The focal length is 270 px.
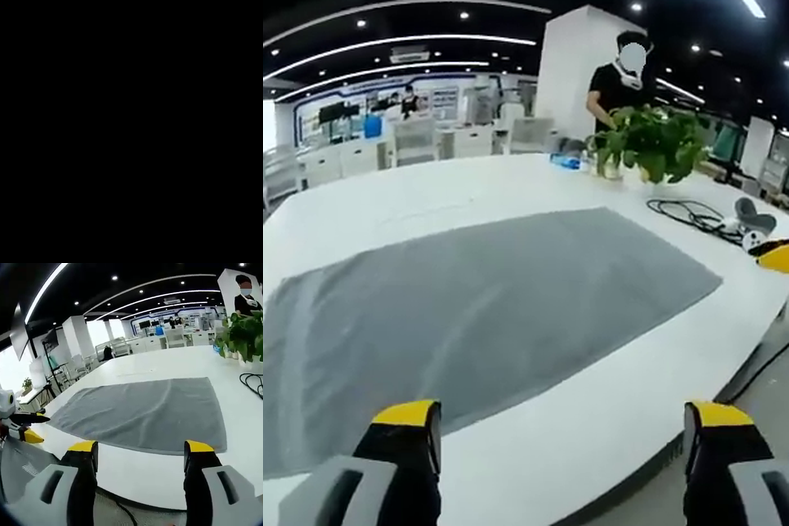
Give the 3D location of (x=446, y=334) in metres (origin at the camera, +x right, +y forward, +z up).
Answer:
(-0.087, 0.278, -0.074)

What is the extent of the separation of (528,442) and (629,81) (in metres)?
1.955

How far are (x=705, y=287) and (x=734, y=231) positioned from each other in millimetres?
359

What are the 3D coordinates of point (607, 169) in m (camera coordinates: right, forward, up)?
(0.275, 0.890, 0.332)

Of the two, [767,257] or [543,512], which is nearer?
[543,512]

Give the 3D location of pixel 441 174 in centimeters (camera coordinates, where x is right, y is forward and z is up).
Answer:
(-29.0, 85.5, 29.3)

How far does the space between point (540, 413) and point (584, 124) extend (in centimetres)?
334.5

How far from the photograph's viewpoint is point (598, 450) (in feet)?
0.565

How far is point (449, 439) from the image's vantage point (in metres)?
0.180

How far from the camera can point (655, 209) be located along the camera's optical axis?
0.671 metres

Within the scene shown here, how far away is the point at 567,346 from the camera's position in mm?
270

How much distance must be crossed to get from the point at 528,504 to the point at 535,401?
0.093 meters

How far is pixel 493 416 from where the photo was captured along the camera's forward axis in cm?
20.1

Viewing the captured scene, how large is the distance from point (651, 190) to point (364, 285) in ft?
2.932

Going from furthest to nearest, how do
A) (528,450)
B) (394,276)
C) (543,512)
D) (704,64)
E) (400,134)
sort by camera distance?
(704,64)
(400,134)
(394,276)
(528,450)
(543,512)

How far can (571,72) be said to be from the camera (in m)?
2.860

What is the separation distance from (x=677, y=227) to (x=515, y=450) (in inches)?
23.73

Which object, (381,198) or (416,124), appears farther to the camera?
(416,124)

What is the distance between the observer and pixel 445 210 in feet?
1.887

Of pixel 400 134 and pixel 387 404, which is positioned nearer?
pixel 387 404

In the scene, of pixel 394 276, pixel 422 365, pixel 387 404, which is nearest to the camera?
pixel 387 404

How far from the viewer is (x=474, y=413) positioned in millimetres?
202

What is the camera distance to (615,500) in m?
0.133
